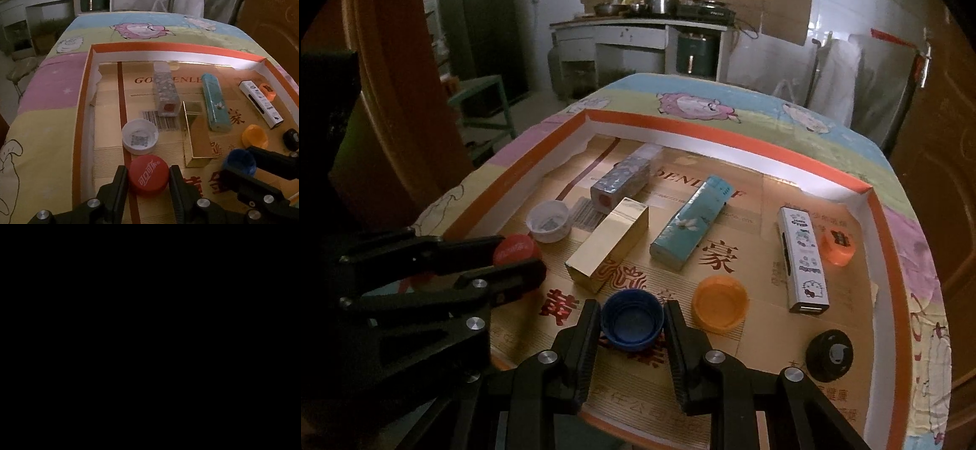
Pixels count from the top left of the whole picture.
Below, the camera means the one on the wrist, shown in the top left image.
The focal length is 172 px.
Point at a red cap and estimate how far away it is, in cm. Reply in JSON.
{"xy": [148, 176], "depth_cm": 11.3}
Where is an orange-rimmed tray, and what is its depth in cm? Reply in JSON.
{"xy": [179, 47], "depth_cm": 22.5}
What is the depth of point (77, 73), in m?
0.208
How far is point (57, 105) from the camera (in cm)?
17.0
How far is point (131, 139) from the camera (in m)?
0.140
